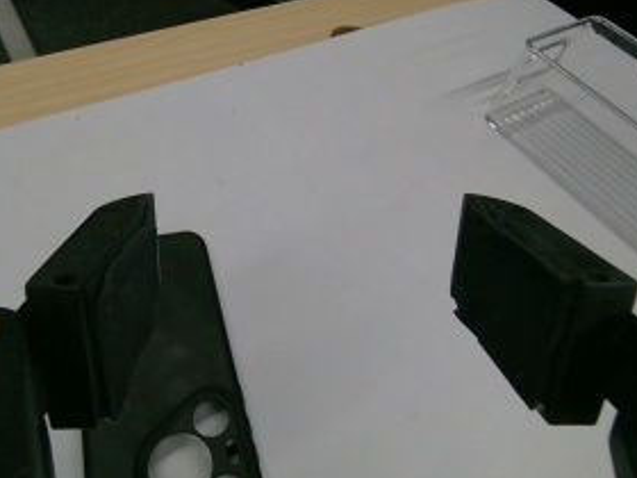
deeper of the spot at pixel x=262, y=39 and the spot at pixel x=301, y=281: the spot at pixel x=262, y=39
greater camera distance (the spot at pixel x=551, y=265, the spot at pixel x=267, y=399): the spot at pixel x=267, y=399
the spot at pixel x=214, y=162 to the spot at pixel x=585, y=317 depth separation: 26.9cm
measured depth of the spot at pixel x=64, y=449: 22.3cm
